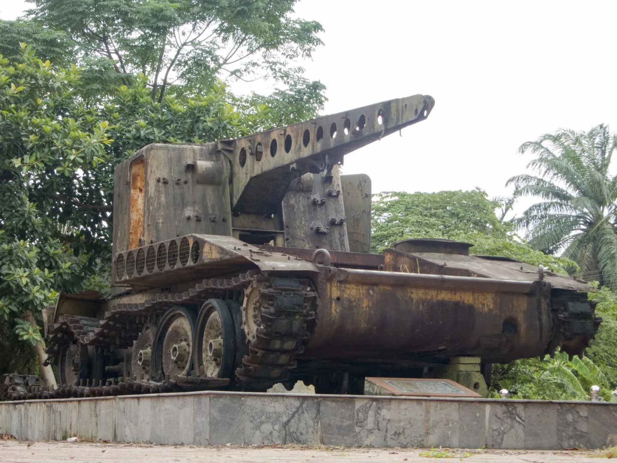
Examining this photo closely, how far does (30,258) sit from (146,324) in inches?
213

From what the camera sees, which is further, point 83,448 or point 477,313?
point 477,313

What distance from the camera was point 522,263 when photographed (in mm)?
10578

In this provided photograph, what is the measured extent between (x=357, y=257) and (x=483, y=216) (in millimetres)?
22631

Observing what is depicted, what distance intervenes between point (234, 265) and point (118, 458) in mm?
3432

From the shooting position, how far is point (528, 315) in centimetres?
939

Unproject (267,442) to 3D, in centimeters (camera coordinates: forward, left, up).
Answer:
(698, 32, -164)

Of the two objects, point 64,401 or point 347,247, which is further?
point 347,247

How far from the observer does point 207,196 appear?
36.7ft

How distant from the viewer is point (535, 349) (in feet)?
31.7

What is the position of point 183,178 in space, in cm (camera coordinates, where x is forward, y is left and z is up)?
(1121, 156, 66)

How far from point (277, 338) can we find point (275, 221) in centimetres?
341

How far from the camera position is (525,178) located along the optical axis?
37031 millimetres

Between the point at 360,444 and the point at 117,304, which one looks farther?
the point at 117,304

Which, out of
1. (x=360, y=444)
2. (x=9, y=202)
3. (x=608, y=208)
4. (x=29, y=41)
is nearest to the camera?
(x=360, y=444)

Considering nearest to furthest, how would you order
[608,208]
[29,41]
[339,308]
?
[339,308]
[29,41]
[608,208]

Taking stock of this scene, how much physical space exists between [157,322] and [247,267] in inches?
85.8

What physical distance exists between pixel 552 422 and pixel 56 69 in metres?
17.8

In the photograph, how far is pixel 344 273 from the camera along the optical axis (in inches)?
332

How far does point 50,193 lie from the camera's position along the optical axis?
55.4 feet

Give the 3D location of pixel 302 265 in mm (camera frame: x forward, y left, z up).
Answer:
(8281, 53, -310)

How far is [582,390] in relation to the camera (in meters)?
21.0

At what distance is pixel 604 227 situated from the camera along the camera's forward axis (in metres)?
35.5
